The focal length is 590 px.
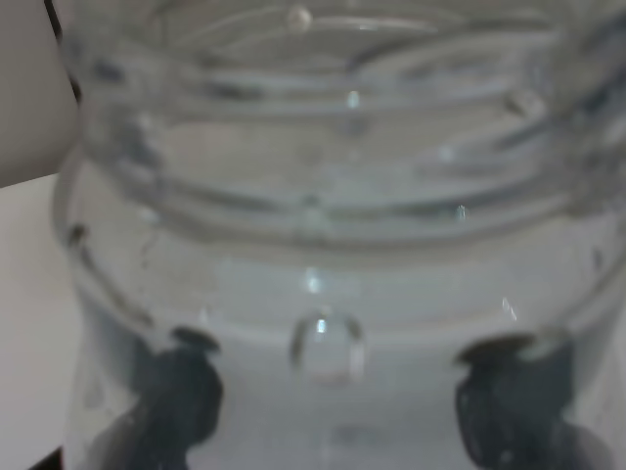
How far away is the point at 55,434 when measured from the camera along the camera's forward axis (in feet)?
0.519

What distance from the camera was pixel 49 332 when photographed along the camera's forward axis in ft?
0.624

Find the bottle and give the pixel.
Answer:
(323,196)

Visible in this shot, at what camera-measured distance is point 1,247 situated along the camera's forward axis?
22.9cm
